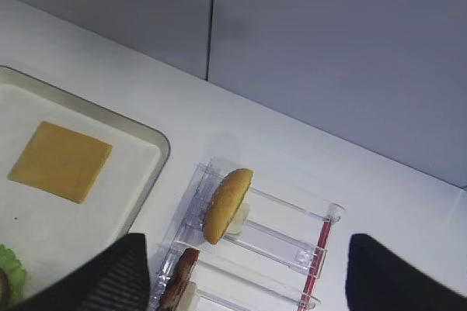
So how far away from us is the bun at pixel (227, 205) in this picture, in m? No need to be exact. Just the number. 0.39
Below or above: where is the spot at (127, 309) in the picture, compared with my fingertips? below
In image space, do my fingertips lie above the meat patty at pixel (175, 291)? yes
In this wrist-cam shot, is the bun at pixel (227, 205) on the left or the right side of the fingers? left
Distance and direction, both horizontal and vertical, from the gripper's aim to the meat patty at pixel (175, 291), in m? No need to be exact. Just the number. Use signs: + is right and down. -0.07, 0.16
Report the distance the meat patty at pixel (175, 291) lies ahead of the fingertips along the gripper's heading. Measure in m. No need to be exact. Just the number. 0.19
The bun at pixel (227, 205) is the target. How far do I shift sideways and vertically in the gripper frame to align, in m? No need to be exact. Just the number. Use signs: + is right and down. -0.02, 0.10
